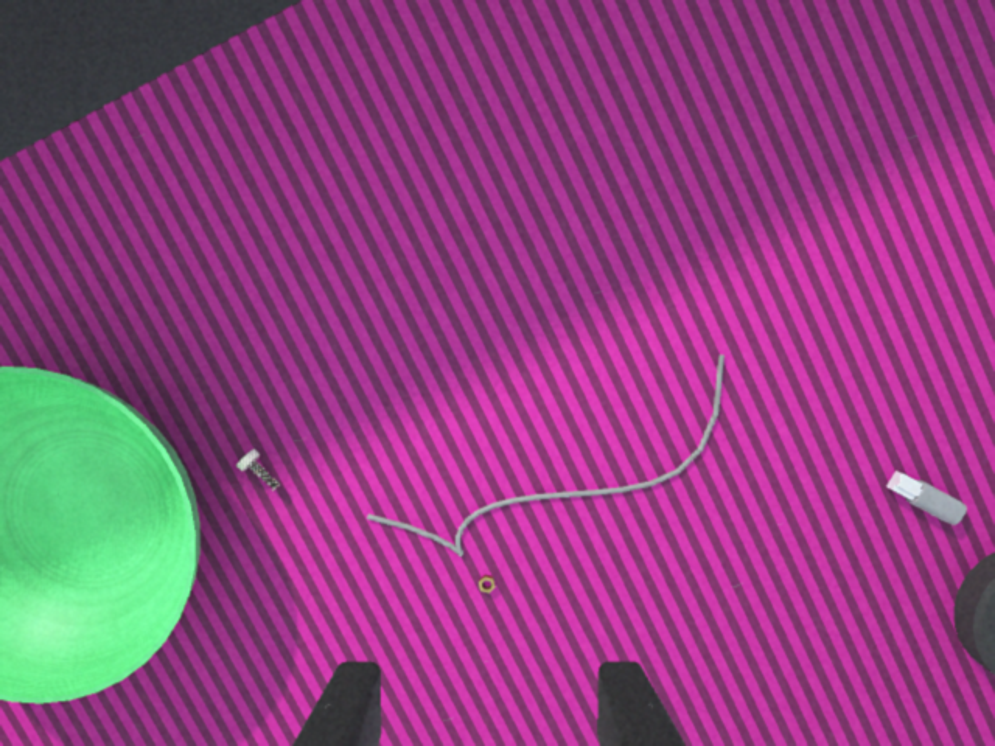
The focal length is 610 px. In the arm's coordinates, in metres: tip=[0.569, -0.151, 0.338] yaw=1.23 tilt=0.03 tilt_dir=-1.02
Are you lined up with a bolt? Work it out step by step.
Bolt: at (257, 468)
Going straight down, the gripper lands at: (499, 433)
Error right in the picture ≈ -0.153 m
Error up in the picture ≈ -0.021 m
Picture right, in the arm's axes = (cos(yaw), sin(yaw)) = (cos(1.23), sin(1.23)) = (0.334, 0.942)
Picture up, in the arm's axes = (-sin(yaw), cos(yaw)) = (-0.942, 0.334)
Move = error right · picture right + error up · picture up = -0.153 · (0.334, 0.942) + (-0.021) · (-0.942, 0.334) = (-0.031, -0.151) m
Goal = tip + move = (0.569, -0.151) + (-0.031, -0.151) = (0.538, -0.302) m
Distance to move = √((-0.031)² + (-0.151)²) = 0.154 m
Lined up (within 0.02 m)? 0.154 ≥ 0.02, so no
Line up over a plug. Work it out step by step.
Plug: at (928, 498)
Going straight down, the gripper lands at: (499, 433)
Error right in the picture ≈ 0.269 m
Error up in the picture ≈ -0.037 m
Picture right, in the arm's axes = (cos(yaw), sin(yaw)) = (cos(1.23), sin(1.23)) = (0.334, 0.942)
Picture up, in the arm's axes = (-sin(yaw), cos(yaw)) = (-0.942, 0.334)
Move = error right · picture right + error up · picture up = 0.269 · (0.334, 0.942) + (-0.037) · (-0.942, 0.334) = (0.125, 0.241) m
Goal = tip + move = (0.569, -0.151) + (0.125, 0.241) = (0.694, 0.090) m
Distance to move = √(0.125² + 0.241²) = 0.271 m
Lined up to begin with (within 0.02 m)? 0.271 ≥ 0.02, so no
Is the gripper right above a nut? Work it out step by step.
Nut: at (487, 588)
Going straight down, the gripper lands at: (499, 433)
Error right in the picture ≈ -0.007 m
Error up in the picture ≈ -0.102 m
Picture right, in the arm's axes = (cos(yaw), sin(yaw)) = (cos(1.23), sin(1.23)) = (0.334, 0.942)
Picture up, in the arm's axes = (-sin(yaw), cos(yaw)) = (-0.942, 0.334)
Move = error right · picture right + error up · picture up = -0.007 · (0.334, 0.942) + (-0.102) · (-0.942, 0.334) = (0.094, -0.041) m
Goal = tip + move = (0.569, -0.151) + (0.094, -0.041) = (0.663, -0.192) m
Distance to move = √(0.094² + (-0.041)²) = 0.103 m
Lined up (within 0.02 m)? 0.103 ≥ 0.02, so no
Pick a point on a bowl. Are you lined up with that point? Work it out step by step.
Bowl: at (86, 536)
Going straight down, the gripper lands at: (499, 433)
Error right in the picture ≈ -0.268 m
Error up in the picture ≈ -0.067 m
Picture right, in the arm's axes = (cos(yaw), sin(yaw)) = (cos(1.23), sin(1.23)) = (0.334, 0.942)
Picture up, in the arm's axes = (-sin(yaw), cos(yaw)) = (-0.942, 0.334)
Move = error right · picture right + error up · picture up = -0.268 · (0.334, 0.942) + (-0.067) · (-0.942, 0.334) = (-0.026, -0.275) m
Goal = tip + move = (0.569, -0.151) + (-0.026, -0.275) = (0.543, -0.426) m
Distance to move = √((-0.026)² + (-0.275)²) = 0.276 m
Lined up (within 0.02 m)? 0.276 ≥ 0.02, so no
